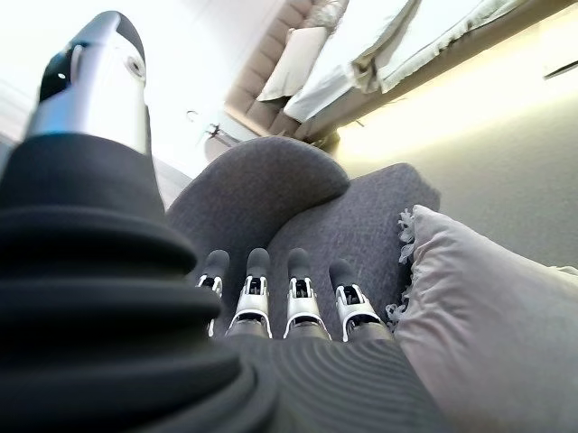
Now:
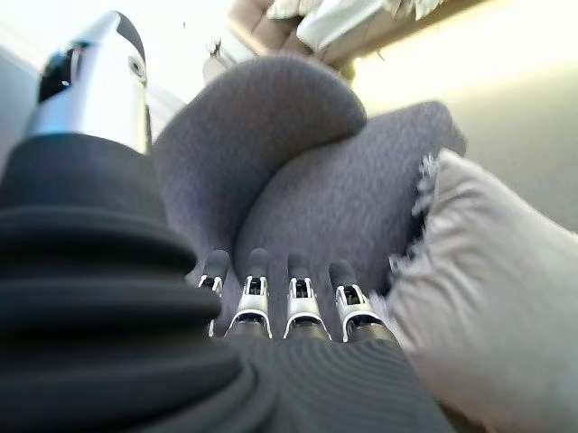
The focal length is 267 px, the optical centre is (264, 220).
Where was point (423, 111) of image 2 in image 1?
[394, 173]
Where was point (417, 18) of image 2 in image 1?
[384, 92]
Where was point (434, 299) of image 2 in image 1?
[429, 341]
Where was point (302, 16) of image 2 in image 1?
[287, 97]
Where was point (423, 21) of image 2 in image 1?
[389, 94]
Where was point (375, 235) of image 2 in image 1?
[368, 285]
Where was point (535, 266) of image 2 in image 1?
[513, 300]
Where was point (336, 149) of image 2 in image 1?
[326, 209]
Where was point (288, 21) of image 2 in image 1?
[276, 101]
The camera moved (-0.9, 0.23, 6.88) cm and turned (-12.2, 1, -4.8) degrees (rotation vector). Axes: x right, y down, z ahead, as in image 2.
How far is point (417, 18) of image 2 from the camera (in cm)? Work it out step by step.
Same point in image 1: (384, 92)
Lens distortion: small
Corrected for the turn = (384, 92) rotated by (12.2, -1, 4.8) degrees = (408, 27)
Parallax in x = 408 - 417 = -9 px, too small to triangulate
Depth ≈ 103.9 cm
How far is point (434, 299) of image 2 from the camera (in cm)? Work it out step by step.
Same point in image 1: (429, 341)
Lens distortion: small
Corrected for the turn = (429, 341) rotated by (12.2, -1, 4.8) degrees = (403, 289)
Parallax in x = 403 - 434 = -31 px
Pixels from centre = 403 - 264 = 139 px
Depth = (focal length * move right - pixels from centre * move ahead) / parallax = (267 * (-0.9) - 139 * 6.88) / (-31) = (-240.3 - 956.32) / (-31) = -1196.62 / (-31) = 38.6 cm
